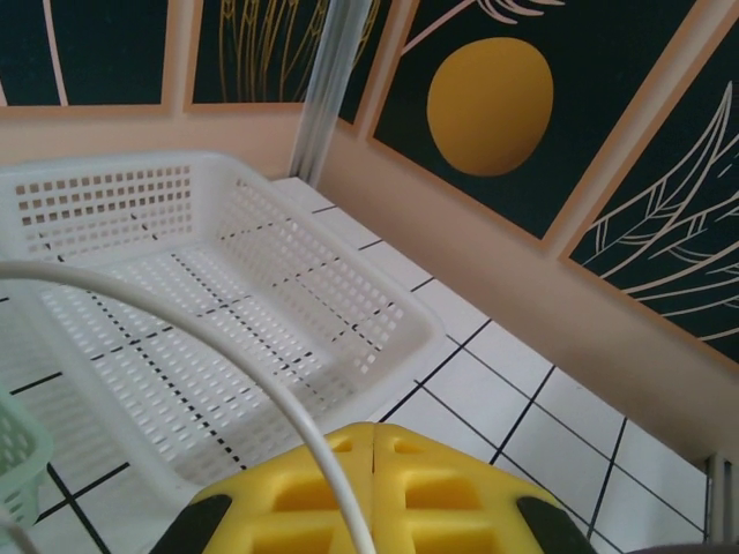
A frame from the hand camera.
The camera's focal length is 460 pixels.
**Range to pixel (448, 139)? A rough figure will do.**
0.66 m

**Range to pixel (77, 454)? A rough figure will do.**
0.32 m

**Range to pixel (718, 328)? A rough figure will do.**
0.52 m

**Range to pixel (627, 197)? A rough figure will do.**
0.54 m

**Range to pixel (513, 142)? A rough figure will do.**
0.60 m

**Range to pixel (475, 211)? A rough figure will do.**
0.66 m

